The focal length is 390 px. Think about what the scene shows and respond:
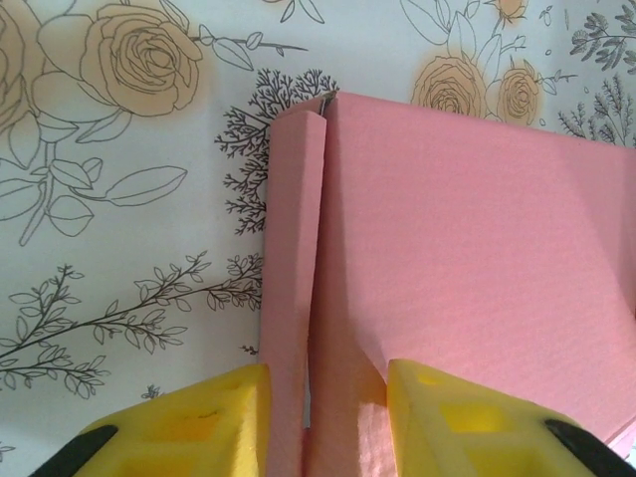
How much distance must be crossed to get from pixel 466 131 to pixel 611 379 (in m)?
0.138

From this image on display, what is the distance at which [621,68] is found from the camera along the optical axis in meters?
0.200

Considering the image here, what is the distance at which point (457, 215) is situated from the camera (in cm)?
11.5

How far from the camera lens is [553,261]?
0.142 m

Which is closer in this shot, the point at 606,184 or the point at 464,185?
the point at 464,185

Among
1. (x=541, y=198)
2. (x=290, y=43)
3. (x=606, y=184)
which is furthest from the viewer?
(x=606, y=184)

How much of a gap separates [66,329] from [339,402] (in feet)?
0.236

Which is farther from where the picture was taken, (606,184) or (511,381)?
(606,184)

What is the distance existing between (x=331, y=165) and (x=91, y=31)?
64mm

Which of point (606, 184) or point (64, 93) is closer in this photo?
point (64, 93)

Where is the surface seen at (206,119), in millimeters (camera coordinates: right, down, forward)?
(-30, -32, 105)

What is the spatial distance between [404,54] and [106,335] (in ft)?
0.417

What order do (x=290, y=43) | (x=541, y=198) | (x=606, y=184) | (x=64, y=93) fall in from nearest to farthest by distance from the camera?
(x=64, y=93) < (x=290, y=43) < (x=541, y=198) < (x=606, y=184)

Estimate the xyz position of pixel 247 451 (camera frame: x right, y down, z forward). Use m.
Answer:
(-0.013, 0.040, 0.072)

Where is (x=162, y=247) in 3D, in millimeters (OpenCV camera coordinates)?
(-42, 2, 105)

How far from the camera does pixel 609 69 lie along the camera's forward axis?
0.195 m

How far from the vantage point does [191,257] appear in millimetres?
109

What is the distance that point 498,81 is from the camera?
0.157 metres

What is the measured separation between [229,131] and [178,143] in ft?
0.047

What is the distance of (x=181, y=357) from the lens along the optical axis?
0.111 metres

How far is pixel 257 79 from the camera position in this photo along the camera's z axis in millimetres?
110

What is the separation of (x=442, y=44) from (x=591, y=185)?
0.270 ft

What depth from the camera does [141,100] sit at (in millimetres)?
97
